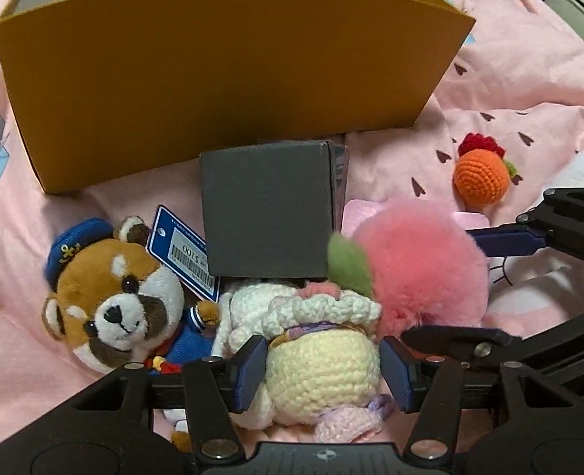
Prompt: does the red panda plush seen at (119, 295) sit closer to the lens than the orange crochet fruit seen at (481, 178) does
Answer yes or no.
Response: yes

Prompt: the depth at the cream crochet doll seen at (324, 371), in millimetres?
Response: 124 mm

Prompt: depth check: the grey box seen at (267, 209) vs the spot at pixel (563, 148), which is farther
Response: the spot at pixel (563, 148)

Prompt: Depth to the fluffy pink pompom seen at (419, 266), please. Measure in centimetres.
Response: 15.9 cm

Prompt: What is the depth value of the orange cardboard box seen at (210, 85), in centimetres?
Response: 17.5 cm

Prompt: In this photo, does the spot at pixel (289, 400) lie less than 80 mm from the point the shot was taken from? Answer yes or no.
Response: no

